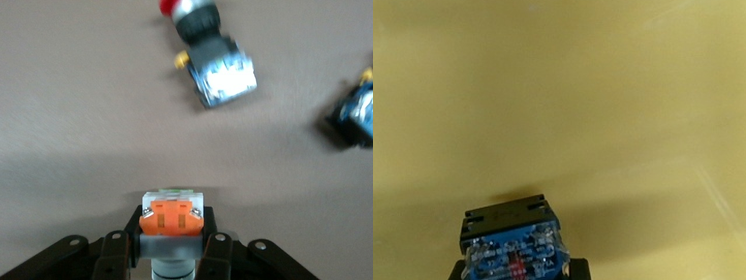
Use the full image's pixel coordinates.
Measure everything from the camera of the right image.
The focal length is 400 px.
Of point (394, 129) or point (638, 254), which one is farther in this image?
point (638, 254)

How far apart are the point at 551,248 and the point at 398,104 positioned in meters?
0.08

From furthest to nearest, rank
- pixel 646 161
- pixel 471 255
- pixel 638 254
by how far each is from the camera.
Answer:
pixel 638 254 > pixel 646 161 > pixel 471 255

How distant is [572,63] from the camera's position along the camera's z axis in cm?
14.0

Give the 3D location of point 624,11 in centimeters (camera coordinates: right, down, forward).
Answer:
(2.2, -4.3, 13.3)

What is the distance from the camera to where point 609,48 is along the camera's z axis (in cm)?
13.8

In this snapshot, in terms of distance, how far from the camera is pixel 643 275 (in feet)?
0.61

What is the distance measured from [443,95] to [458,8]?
0.104 feet

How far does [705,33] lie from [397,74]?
108mm

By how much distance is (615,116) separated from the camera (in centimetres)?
14.9

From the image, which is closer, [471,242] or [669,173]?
[471,242]

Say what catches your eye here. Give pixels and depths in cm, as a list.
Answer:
- black-bodied button [514,258]: 13.4 cm
- tray floor [526,92]: 14.4 cm

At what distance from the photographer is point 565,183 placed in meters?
0.16

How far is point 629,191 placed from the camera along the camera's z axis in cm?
16.5

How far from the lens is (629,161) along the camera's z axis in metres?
0.16

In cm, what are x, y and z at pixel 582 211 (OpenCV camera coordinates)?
(0.9, 3.0, 16.8)

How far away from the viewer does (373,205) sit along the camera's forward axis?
0.16 metres

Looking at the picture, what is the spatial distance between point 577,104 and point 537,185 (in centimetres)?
3.8
